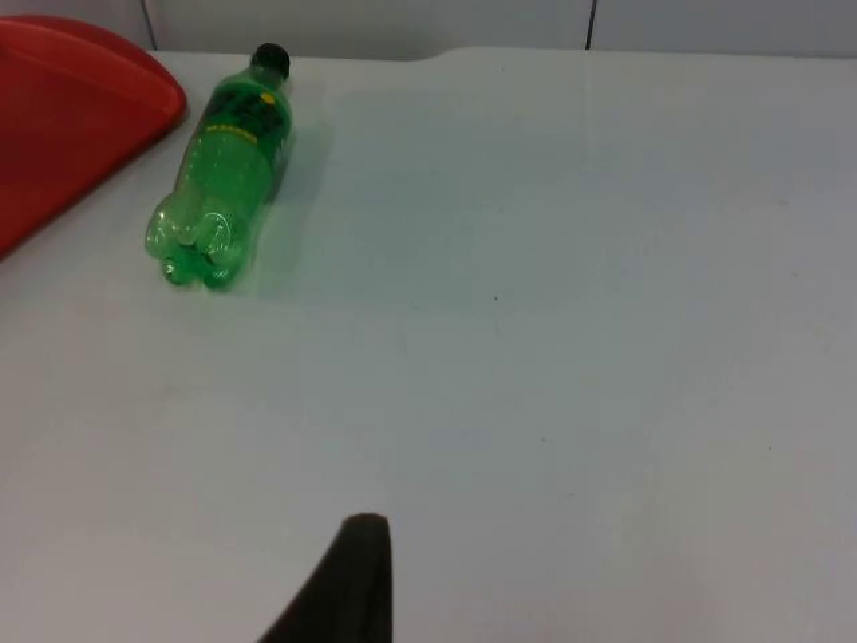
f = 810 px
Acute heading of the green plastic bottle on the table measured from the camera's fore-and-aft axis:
12 degrees
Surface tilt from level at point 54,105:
1 degree
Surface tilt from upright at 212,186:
76 degrees
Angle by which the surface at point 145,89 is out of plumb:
32 degrees
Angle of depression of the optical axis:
48 degrees
